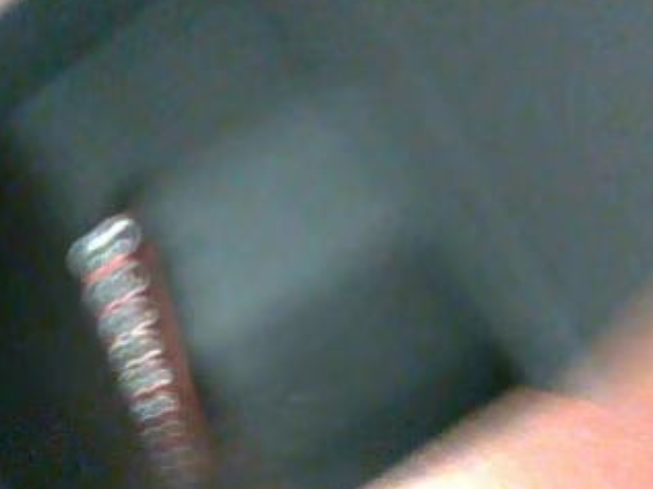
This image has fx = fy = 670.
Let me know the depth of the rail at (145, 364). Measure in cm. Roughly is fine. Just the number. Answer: 27
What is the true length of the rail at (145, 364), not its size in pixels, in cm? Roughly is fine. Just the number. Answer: 12
